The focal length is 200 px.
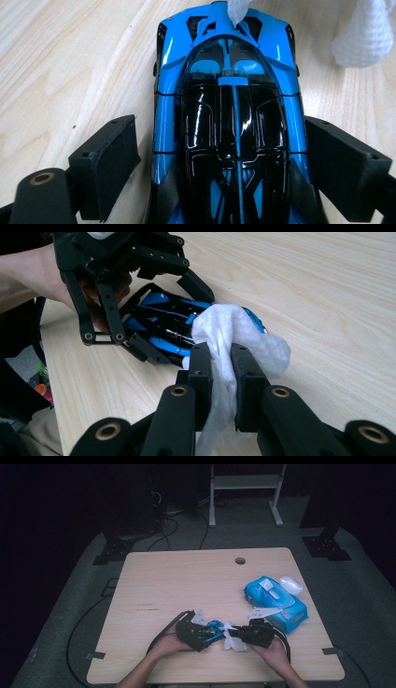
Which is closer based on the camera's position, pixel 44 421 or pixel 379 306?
pixel 379 306

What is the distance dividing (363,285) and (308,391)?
11.9 centimetres

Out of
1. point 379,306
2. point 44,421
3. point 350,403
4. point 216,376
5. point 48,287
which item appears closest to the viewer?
point 216,376

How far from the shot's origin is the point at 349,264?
0.202 meters

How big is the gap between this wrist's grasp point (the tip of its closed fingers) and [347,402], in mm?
99

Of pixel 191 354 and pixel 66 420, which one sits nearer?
pixel 191 354

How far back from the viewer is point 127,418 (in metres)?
0.173

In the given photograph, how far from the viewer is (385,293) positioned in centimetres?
17.3

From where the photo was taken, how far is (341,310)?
17.5 centimetres

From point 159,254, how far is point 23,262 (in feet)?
0.437

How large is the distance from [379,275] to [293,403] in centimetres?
20.3

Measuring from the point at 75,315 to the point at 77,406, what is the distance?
0.157 meters

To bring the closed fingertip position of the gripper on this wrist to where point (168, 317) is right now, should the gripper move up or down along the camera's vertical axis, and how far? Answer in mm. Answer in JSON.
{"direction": "up", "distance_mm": 32}

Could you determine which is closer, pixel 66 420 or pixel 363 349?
pixel 363 349

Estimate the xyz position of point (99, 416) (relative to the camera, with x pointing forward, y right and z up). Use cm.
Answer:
(18.2, -8.9, -6.6)

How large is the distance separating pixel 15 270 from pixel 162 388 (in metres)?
0.185

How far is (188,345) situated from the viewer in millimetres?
179

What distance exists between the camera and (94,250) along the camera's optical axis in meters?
0.152

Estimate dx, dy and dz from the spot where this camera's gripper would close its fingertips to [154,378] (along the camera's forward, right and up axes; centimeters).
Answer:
(7.7, -4.9, -2.6)

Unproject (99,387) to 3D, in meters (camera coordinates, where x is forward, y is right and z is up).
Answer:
(0.202, -0.098, -0.044)

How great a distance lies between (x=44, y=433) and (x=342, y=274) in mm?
440

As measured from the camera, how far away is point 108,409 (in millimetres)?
184

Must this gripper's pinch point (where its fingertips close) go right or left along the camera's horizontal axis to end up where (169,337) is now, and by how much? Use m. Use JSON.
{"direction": "left", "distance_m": 0.034}

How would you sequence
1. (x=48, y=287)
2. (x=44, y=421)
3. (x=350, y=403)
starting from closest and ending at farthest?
1. (x=350, y=403)
2. (x=48, y=287)
3. (x=44, y=421)

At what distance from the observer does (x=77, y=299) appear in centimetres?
15.4

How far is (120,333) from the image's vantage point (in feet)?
0.530

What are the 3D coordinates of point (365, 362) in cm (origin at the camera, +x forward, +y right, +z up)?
(14.5, 12.1, -1.3)
